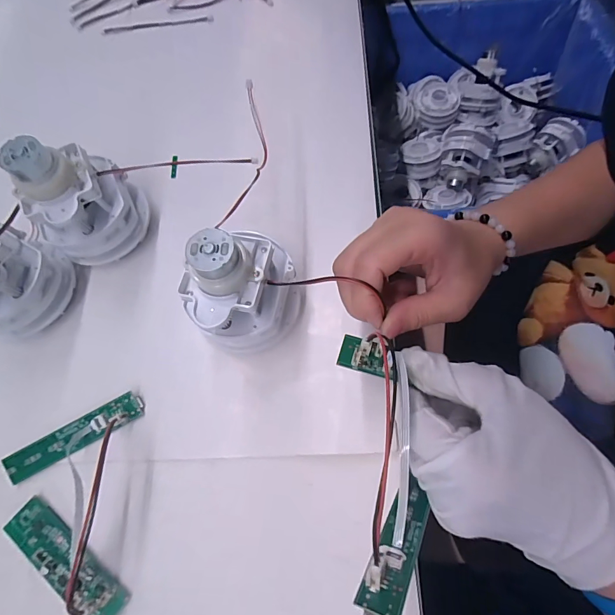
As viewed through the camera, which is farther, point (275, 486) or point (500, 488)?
point (275, 486)

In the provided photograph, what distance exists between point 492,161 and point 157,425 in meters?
0.65

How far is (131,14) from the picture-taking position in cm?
37.7

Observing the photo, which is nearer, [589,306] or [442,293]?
[442,293]

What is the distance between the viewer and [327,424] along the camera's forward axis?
229 mm

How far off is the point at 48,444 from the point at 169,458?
7.5cm

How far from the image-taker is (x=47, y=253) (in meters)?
0.27

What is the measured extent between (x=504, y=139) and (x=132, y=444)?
663 mm

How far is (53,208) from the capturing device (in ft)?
0.78

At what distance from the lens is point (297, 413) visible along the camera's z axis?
0.23m

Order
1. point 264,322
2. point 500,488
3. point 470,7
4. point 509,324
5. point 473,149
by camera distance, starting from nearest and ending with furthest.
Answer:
point 500,488
point 264,322
point 509,324
point 473,149
point 470,7

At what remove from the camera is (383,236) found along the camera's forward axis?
0.619 ft

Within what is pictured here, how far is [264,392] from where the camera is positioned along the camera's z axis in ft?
0.80

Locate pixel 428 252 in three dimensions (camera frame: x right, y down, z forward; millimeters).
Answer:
(62, -27, 186)

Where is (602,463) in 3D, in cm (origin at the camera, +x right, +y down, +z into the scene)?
(13.8, 7.3, 16.9)

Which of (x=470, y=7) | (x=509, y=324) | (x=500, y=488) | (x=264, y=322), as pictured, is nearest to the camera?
(x=500, y=488)

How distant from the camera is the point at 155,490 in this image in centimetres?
23.3

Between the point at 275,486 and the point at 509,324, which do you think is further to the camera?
the point at 509,324

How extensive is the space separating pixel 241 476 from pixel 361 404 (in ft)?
0.27

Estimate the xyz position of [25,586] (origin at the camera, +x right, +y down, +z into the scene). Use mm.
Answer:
(-157, 156, 223)

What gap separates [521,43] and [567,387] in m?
0.65

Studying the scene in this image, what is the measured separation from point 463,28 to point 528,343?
57.8 centimetres

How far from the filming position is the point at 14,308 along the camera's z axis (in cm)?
24.6
